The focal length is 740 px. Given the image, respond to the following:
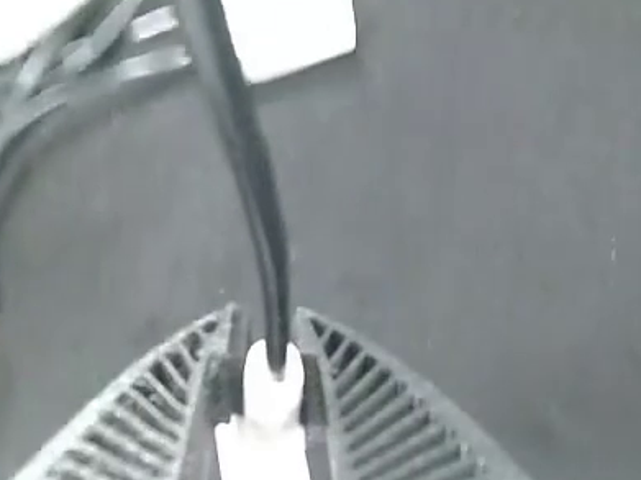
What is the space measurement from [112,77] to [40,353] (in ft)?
0.320

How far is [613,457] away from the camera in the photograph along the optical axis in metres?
0.209

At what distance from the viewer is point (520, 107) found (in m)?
0.249

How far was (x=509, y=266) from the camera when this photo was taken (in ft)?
0.757

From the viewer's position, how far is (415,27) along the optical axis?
0.262 meters

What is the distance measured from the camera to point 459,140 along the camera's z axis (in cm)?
24.6

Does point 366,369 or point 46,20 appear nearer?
point 366,369

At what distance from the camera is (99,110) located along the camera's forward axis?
0.842ft

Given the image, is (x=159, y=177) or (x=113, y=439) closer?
(x=113, y=439)

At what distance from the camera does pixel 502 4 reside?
0.264 metres

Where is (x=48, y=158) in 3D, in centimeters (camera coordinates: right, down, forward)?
(-9.1, -2.8, 25.1)

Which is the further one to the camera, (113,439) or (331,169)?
(331,169)

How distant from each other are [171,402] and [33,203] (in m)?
0.162

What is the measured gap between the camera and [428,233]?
0.236m

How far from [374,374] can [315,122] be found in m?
0.151

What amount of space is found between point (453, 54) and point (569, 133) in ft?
0.157

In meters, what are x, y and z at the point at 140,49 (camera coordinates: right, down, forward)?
(-0.064, -0.067, 0.263)
